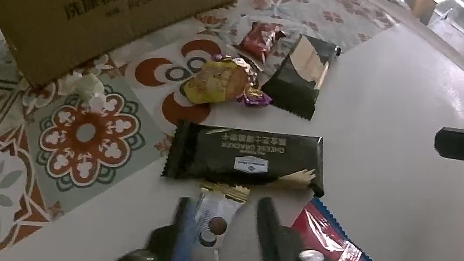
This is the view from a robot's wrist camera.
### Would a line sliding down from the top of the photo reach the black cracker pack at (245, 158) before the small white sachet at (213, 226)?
yes

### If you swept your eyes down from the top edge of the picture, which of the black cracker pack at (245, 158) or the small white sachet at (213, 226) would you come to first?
the black cracker pack

